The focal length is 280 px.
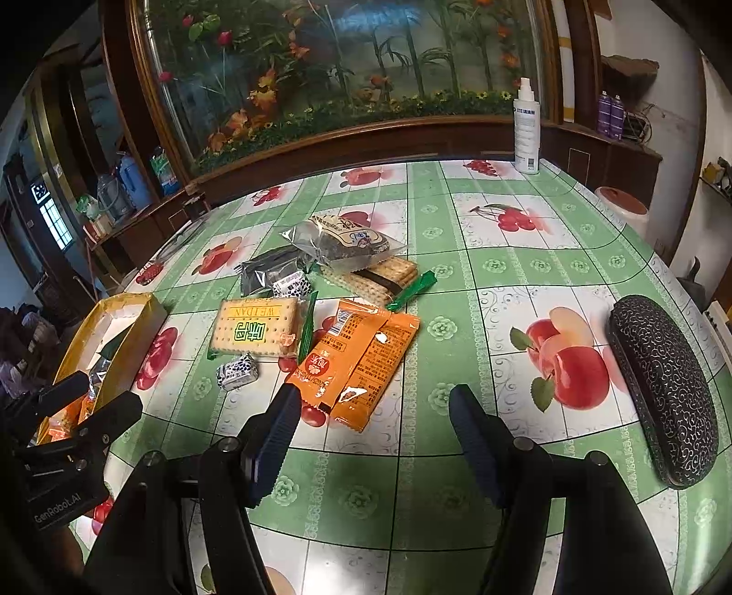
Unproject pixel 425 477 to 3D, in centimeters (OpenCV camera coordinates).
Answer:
(3.0, 9.2, 14.0)

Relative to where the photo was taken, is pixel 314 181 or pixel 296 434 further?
pixel 314 181

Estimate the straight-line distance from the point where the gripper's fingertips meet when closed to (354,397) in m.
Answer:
0.051

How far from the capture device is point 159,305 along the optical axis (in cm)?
28.1

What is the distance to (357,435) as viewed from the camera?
6.44 inches

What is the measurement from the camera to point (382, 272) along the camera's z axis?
23.6 centimetres

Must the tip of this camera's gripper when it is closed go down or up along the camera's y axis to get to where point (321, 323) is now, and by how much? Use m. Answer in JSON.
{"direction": "up", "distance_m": 0.030}

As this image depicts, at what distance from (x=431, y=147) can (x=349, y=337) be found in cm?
109.9

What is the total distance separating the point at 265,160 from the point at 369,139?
464 mm

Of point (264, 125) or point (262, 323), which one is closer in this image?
point (262, 323)

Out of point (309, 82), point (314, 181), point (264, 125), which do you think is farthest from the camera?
point (264, 125)

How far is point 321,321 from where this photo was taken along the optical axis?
234mm

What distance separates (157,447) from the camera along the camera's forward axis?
0.172 metres

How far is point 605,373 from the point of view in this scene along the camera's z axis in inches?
5.89

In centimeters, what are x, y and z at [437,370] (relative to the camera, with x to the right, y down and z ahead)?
(4.3, 3.7, 18.7)

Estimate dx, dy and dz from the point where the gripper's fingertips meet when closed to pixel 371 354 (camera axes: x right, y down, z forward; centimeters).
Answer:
(-0.2, -1.0, 6.1)

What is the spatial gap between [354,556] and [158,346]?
11.90 inches

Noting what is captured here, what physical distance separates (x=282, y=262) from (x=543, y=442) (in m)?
0.265

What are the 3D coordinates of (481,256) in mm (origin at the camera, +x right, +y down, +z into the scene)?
(105, -58, 256)

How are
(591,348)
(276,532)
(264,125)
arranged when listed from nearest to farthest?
(276,532) < (591,348) < (264,125)

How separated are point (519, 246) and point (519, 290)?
0.070 metres

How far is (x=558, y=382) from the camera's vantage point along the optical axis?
0.514 feet

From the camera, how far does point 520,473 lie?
61 mm

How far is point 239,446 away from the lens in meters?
0.073

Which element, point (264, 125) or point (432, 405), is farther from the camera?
point (264, 125)

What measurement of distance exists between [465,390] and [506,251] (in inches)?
7.90

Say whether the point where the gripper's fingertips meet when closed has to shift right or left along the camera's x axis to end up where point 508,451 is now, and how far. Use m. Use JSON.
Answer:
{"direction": "right", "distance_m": 0.039}
